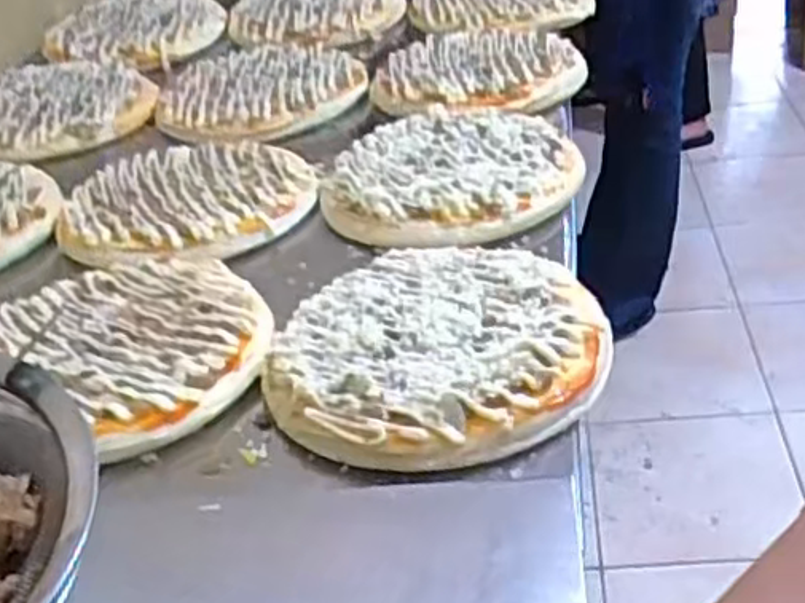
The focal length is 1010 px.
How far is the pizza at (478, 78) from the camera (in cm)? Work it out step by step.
Endpoints: (373, 75), (587, 68)
Physical size ≈ 20.0 cm
Apparent size = √((587 - 373)² + (75 - 68)²) = 214 px
Depth = focal length × physical size / apparent size = 1010 × 20.0 / 214 = 94.4 cm
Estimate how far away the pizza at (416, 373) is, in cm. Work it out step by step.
Endpoints: (265, 358), (613, 358)
Physical size ≈ 20.4 cm
Apparent size = 613 - 265 = 348 px
Depth = focal length × physical size / apparent size = 1010 × 20.4 / 348 = 59.2 cm
